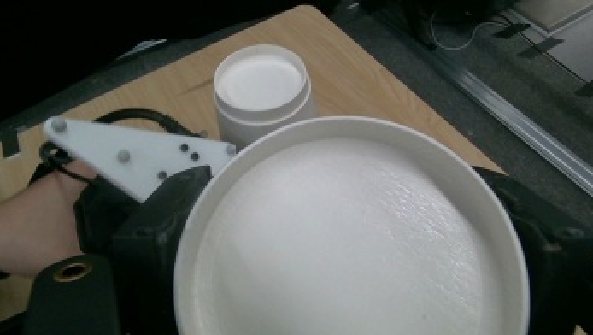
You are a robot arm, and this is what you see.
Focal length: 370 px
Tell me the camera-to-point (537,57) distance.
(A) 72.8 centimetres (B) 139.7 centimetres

B

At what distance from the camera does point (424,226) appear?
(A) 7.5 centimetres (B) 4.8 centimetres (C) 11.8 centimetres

A

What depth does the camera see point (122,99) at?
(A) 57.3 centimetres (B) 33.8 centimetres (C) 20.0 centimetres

A

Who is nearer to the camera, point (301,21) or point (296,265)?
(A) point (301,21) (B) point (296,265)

B

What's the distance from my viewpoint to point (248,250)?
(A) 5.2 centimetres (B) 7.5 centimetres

B

